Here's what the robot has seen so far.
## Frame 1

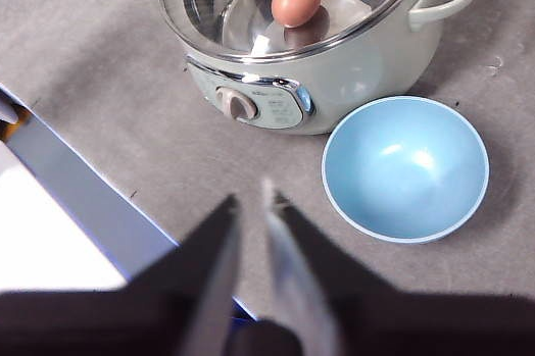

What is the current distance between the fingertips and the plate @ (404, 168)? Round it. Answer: 29 cm
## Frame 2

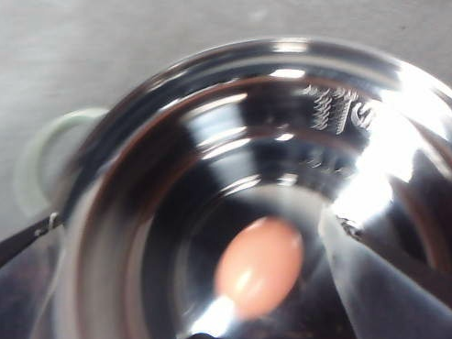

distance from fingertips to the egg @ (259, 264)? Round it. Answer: 11 cm
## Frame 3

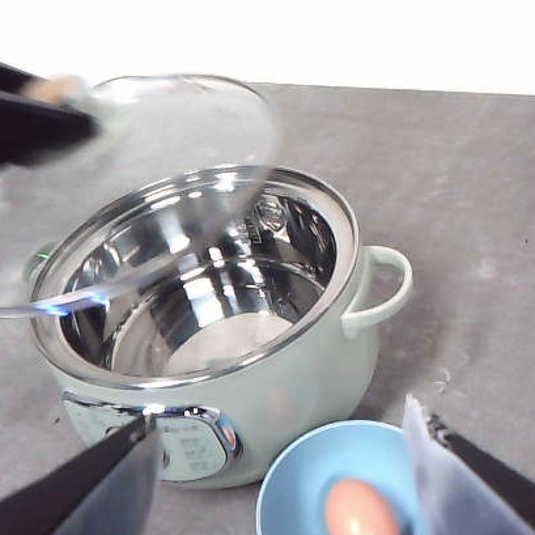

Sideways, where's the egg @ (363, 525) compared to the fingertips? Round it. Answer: right 5 cm
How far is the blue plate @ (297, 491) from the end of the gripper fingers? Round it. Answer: 27 cm
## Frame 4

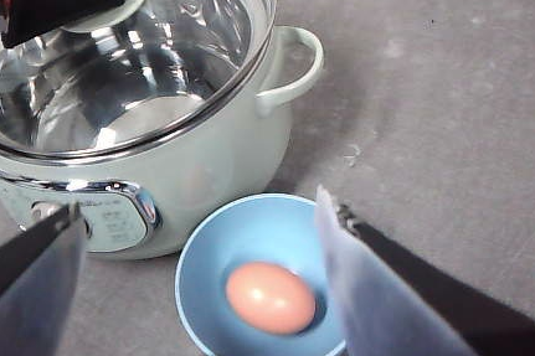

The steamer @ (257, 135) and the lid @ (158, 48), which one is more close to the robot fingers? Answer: the steamer
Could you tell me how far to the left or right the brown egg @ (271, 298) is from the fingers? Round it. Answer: right 4 cm
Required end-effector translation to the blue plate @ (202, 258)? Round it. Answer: left 0 cm / down 16 cm / forward 20 cm
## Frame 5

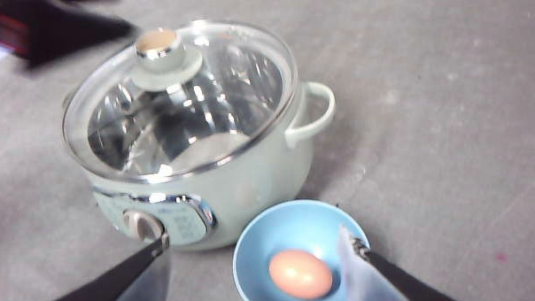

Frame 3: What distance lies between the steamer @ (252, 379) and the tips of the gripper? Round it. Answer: 22 cm
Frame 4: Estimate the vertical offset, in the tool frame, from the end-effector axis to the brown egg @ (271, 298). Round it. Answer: down 17 cm
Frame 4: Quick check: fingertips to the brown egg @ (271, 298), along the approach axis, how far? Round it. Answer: 17 cm
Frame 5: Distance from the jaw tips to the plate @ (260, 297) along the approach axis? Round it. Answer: 17 cm
